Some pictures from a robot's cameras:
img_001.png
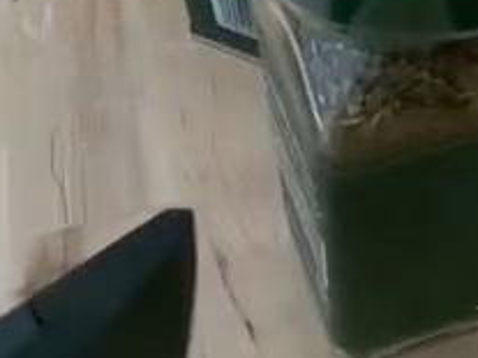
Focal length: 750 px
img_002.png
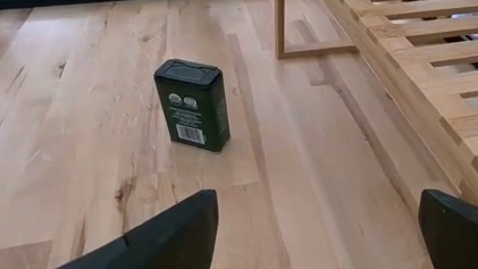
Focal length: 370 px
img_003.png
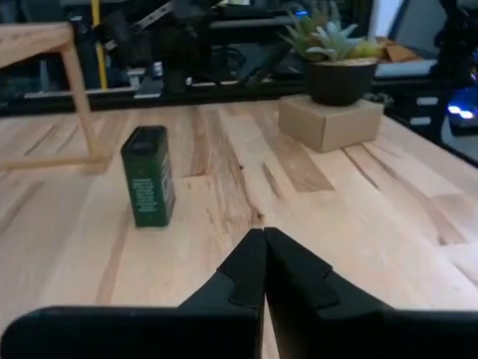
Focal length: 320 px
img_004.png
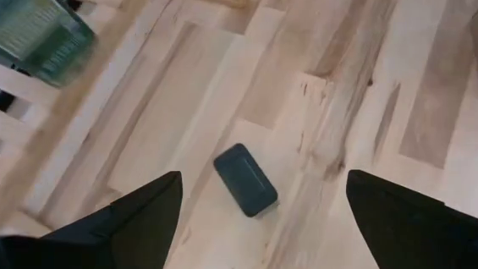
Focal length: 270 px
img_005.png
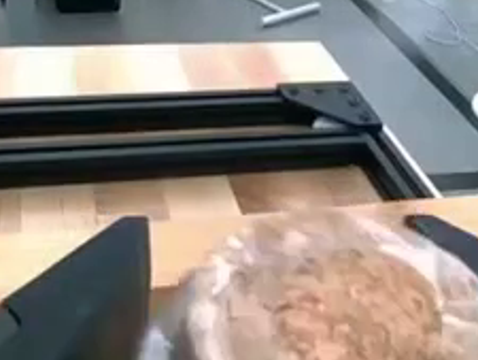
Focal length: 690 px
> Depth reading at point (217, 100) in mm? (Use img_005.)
489 mm
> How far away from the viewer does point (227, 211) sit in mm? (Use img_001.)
194 mm
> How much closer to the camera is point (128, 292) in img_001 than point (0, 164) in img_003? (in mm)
342 mm
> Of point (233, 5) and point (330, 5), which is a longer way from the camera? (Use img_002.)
point (233, 5)
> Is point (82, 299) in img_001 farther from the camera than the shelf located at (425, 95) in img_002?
nope
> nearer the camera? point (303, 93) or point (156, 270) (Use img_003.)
point (156, 270)
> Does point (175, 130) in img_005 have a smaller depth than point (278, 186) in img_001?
nope
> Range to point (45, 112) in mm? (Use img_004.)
373 mm
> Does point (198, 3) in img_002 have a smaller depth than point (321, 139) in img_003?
nope
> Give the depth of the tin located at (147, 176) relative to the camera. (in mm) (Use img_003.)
280 mm
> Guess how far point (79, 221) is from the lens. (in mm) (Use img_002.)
333 mm
